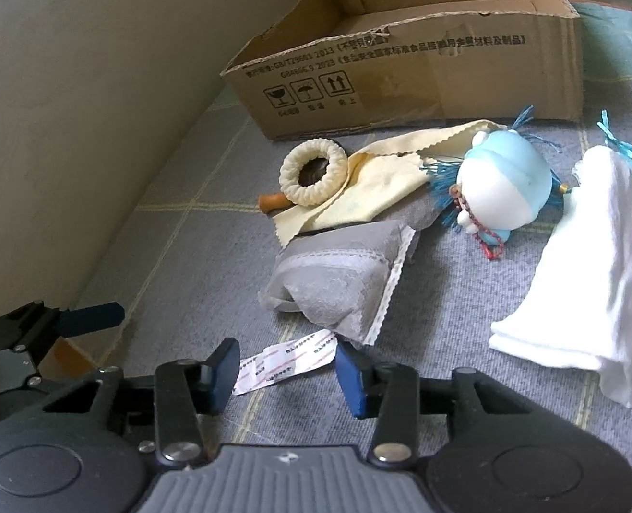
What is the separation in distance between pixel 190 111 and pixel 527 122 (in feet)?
1.297

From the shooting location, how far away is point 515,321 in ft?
0.427

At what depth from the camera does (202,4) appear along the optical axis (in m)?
0.413

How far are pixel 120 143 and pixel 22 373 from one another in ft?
0.967

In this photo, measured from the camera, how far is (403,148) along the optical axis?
0.645 feet

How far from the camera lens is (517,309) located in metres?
0.137

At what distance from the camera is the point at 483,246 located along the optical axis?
0.550 ft

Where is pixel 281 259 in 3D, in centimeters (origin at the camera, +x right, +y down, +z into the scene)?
(-2.0, 0.2, 20.6)

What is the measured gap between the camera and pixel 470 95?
195 millimetres

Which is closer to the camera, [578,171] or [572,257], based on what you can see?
[572,257]

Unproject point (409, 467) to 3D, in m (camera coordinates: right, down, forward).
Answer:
(0.017, 0.037, 0.054)

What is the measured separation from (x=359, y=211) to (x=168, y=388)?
13.7 centimetres

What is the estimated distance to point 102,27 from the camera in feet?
0.971

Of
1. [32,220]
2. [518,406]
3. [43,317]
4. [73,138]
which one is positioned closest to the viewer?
[518,406]

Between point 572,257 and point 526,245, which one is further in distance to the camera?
point 526,245

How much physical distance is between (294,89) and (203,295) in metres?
0.160

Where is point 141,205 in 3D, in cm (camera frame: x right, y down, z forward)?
(-18.9, -5.6, 35.3)

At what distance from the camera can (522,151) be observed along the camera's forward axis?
13.8 centimetres

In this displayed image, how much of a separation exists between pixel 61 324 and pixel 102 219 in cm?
17.9

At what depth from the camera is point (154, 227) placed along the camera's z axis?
313 mm

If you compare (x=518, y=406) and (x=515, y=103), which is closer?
(x=518, y=406)

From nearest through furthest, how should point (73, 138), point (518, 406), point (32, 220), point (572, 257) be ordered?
point (518, 406) < point (572, 257) < point (32, 220) < point (73, 138)

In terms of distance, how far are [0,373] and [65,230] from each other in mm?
217
